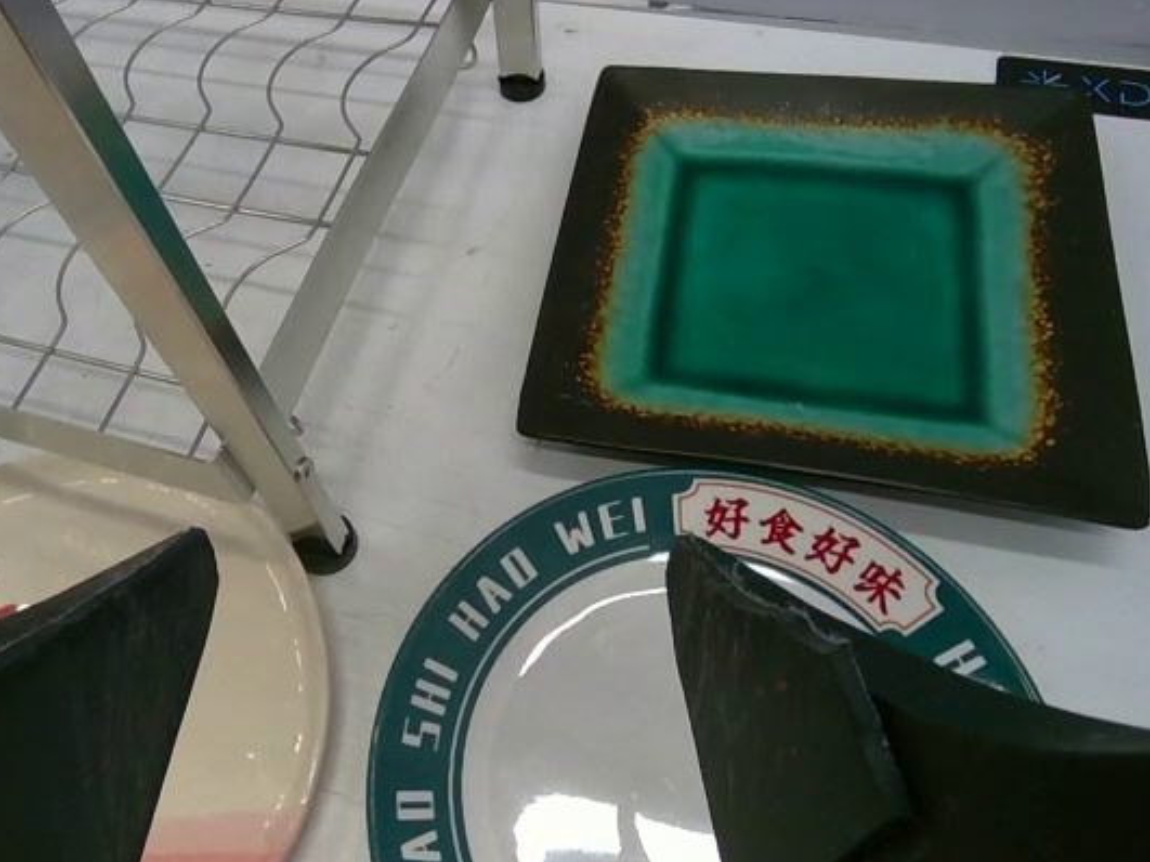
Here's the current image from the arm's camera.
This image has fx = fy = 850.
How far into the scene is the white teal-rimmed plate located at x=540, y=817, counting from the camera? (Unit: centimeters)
25.9 centimeters
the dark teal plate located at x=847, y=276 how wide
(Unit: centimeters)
21.0 centimeters
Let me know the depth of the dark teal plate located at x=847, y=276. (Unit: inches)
13.3 inches
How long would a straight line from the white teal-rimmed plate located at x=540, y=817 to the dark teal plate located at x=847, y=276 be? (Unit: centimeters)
23.7 centimeters
